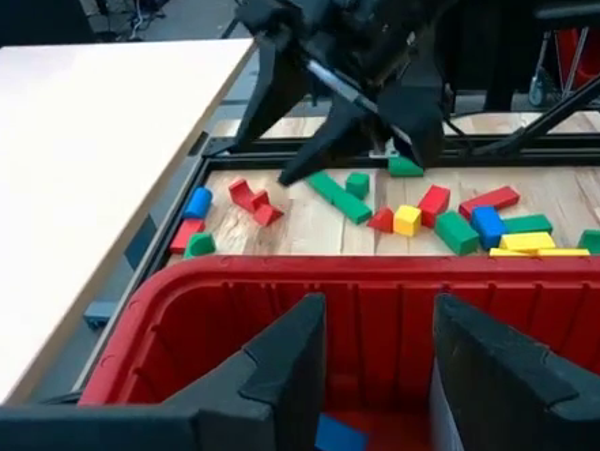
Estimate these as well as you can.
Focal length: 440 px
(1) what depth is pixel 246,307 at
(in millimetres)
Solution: It's roughly 347 mm from the lens.
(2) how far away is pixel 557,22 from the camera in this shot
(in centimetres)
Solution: Around 105.7 cm.
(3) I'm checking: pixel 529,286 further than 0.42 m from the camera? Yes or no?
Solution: no
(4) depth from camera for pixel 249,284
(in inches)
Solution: The depth is 13.0 in.
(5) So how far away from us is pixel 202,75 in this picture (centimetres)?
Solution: Around 101.3 cm.
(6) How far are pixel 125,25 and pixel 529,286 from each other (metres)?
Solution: Approximately 4.401 m.
